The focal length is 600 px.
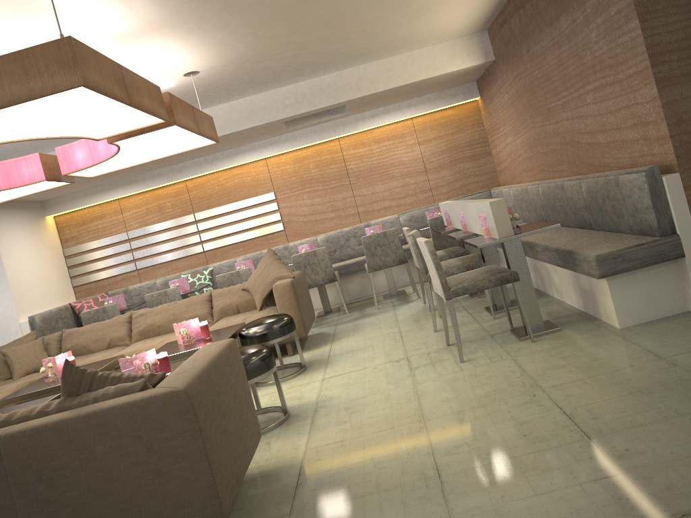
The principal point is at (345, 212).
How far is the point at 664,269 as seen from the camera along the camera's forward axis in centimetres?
339

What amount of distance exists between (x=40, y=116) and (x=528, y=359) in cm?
285

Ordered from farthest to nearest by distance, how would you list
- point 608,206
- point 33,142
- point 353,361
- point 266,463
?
point 33,142 > point 353,361 > point 608,206 > point 266,463

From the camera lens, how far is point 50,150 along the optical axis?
632 centimetres

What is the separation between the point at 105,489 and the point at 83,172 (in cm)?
326

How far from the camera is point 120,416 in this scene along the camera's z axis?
2043 mm

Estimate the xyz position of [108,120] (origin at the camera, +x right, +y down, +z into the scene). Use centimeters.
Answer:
(-134, -52, 337)

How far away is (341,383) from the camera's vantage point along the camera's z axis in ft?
12.5

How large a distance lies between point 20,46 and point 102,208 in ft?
14.6

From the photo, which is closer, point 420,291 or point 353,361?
point 353,361

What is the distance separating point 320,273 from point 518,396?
3.50 meters

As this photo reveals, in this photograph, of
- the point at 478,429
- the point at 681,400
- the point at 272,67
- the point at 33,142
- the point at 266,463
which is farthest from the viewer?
the point at 33,142

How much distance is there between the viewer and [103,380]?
2304 millimetres

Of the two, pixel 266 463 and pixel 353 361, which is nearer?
pixel 266 463

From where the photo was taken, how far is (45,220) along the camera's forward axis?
7510 mm

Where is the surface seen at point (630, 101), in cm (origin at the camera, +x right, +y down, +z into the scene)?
(172, -67, 360)

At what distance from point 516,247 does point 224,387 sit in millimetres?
2125

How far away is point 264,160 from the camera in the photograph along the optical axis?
25.0ft

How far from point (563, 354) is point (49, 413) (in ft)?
8.19

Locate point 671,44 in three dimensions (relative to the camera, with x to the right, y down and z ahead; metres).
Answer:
(1.78, -0.92, 3.26)

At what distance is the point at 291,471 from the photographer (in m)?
2.66

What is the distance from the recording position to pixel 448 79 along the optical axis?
6.71 meters

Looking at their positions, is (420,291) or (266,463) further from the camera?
(420,291)
